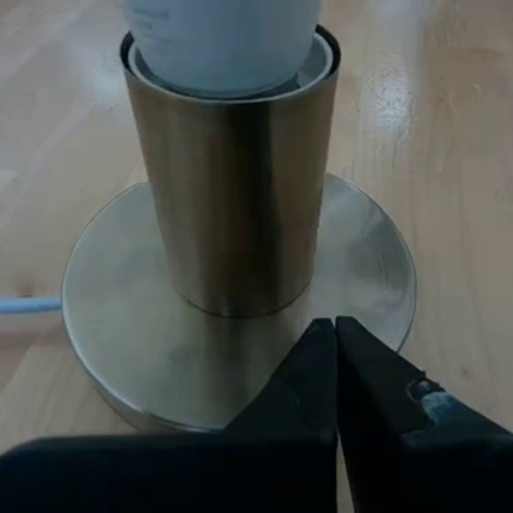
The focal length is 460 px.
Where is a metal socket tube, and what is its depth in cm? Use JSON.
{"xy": [234, 150], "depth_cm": 8.5}
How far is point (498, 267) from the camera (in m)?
0.158
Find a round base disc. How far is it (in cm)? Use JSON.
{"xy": [180, 362], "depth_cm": 11.7}
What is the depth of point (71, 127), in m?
0.197
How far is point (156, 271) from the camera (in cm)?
13.5
